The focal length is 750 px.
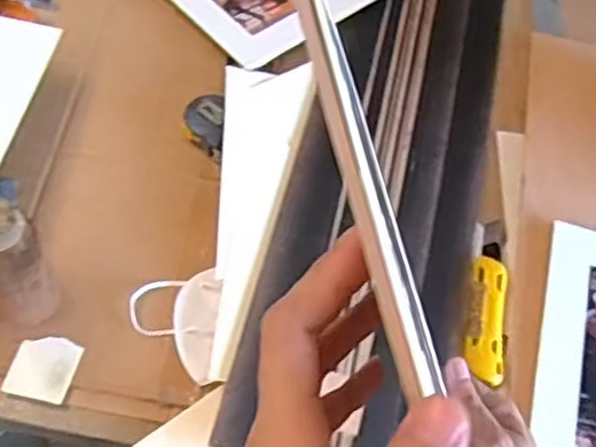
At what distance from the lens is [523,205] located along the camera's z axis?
2.637 feet

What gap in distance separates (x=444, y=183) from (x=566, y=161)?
14.5cm

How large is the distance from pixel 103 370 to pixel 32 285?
4.03 inches

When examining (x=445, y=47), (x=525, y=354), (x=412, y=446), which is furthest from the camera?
(x=445, y=47)

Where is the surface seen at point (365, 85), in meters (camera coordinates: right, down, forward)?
(0.077, -0.161, 0.882)

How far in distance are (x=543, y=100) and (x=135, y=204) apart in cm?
47.6

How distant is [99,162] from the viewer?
2.672 feet

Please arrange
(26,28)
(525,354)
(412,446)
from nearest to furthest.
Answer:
(412,446)
(525,354)
(26,28)

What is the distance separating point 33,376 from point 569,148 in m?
0.610

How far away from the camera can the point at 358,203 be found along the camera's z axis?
248mm

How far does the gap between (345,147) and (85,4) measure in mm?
770

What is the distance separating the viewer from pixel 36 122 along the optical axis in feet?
2.685

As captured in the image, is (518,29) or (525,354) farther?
(518,29)

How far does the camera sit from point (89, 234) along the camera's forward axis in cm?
76.5

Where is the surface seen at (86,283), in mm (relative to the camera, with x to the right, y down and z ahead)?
(-209, 59, 729)

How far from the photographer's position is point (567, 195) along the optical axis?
81.9cm

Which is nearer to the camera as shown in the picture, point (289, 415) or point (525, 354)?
point (289, 415)

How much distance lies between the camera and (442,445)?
0.759 ft

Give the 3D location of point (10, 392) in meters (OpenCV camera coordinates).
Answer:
(-0.260, 0.153, 0.666)

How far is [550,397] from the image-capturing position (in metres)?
0.697

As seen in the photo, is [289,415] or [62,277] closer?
[289,415]

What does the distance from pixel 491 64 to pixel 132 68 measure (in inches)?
17.00

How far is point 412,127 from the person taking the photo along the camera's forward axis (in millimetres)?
845
